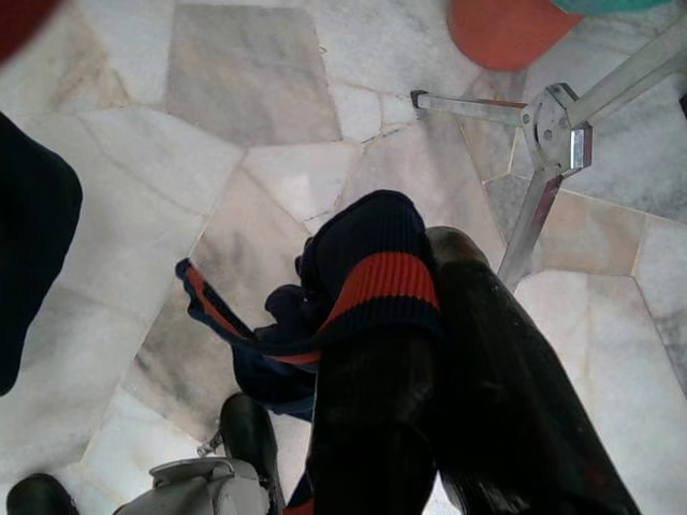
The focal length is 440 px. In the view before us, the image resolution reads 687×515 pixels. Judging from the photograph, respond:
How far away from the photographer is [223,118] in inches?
27.65

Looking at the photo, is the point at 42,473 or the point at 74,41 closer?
the point at 42,473

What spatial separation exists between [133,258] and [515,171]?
0.625 m

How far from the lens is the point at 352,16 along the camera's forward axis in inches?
29.76

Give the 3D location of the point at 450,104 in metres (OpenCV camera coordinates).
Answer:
(0.149, -0.208, 0.615)

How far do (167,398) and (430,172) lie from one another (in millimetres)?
528

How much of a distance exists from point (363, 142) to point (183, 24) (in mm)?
361

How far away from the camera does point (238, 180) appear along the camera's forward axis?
0.687 metres

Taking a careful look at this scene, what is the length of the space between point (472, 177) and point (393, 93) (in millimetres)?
194

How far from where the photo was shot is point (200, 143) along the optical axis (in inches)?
27.24

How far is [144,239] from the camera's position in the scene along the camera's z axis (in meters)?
0.657

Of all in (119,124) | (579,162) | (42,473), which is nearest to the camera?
(579,162)

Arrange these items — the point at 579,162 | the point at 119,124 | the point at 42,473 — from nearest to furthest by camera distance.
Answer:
the point at 579,162
the point at 42,473
the point at 119,124

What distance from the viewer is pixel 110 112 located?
2.256ft

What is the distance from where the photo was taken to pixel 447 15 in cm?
77.0

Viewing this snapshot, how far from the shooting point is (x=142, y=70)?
27.77 inches

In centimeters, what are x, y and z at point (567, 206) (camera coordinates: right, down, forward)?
(37.5, -7.7, 73.4)

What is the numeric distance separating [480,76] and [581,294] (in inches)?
15.96

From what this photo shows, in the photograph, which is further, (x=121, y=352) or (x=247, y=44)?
(x=247, y=44)

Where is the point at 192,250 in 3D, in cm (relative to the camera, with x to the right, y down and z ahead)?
(-23.0, -0.3, 66.0)

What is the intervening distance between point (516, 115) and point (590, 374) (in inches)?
18.21

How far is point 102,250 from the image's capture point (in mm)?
647
